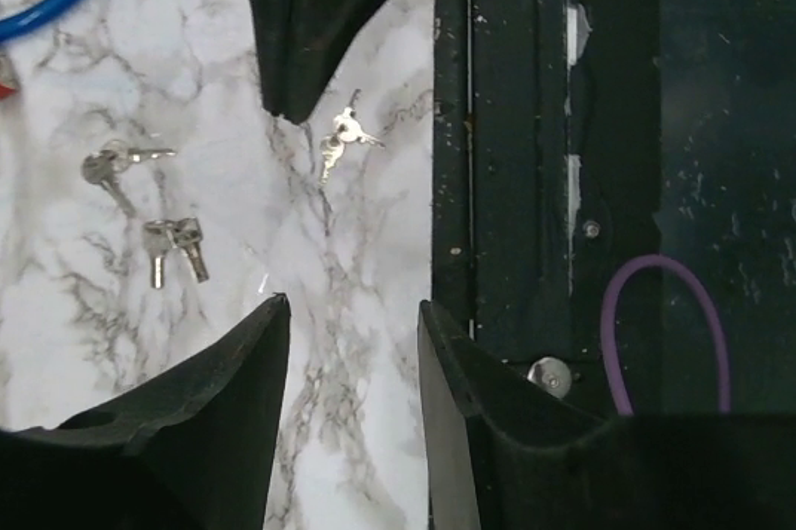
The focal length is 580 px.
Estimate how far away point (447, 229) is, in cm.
37.8
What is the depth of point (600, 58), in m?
0.378
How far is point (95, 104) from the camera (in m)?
0.359
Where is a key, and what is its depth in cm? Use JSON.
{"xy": [187, 232], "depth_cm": 36.2}
